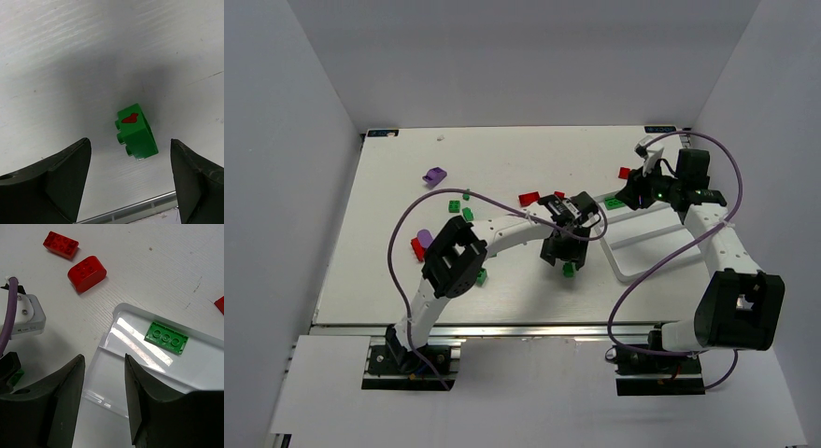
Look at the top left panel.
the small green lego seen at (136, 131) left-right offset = right: 0.5 cm
